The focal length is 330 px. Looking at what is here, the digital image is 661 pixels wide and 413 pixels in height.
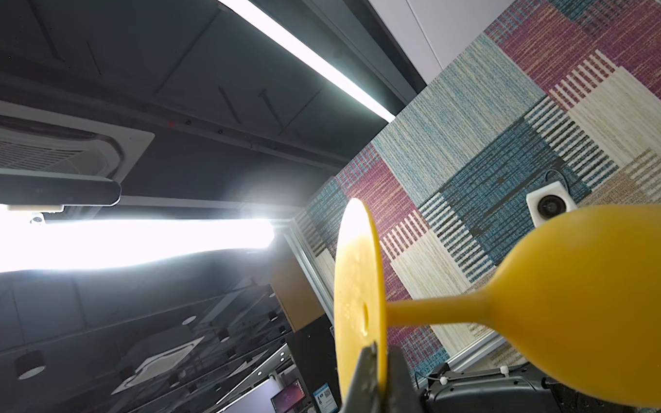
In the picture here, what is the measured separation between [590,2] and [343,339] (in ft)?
2.93

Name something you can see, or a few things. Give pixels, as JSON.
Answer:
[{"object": "bowl", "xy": [650, 305]}]

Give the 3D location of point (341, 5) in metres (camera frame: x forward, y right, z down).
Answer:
(2.447, 0.089, -1.472)

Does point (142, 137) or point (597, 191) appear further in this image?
point (142, 137)

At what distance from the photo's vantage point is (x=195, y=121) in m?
2.45

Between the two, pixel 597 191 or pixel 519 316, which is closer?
pixel 519 316

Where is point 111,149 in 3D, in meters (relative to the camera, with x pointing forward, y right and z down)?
(2.022, -1.201, -0.313)

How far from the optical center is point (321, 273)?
954 millimetres

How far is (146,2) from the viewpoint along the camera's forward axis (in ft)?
6.95

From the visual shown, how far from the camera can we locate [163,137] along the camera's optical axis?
2599 mm

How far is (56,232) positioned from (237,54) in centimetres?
249.5

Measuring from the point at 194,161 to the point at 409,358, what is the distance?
2616mm

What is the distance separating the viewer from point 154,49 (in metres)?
2.36

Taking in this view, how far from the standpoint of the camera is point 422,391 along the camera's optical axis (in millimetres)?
470

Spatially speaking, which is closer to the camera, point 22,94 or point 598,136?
point 598,136

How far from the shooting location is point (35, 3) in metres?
1.90

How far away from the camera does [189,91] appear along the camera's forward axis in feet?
8.97

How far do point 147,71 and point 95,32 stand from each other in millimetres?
368
